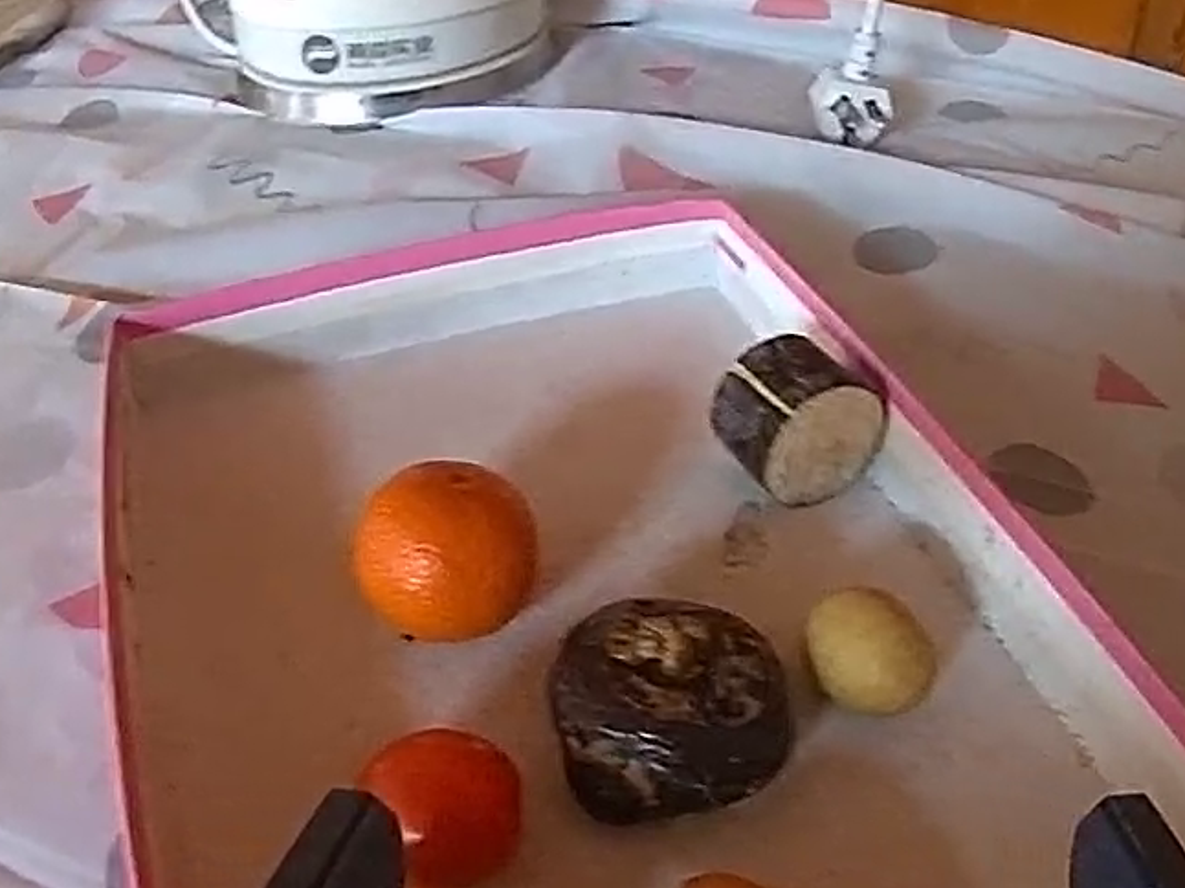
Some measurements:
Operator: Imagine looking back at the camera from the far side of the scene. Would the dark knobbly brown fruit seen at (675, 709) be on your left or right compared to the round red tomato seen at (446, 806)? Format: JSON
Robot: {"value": "left"}
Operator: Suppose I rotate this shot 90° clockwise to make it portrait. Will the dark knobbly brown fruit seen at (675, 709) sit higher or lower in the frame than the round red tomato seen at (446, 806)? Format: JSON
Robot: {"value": "lower"}
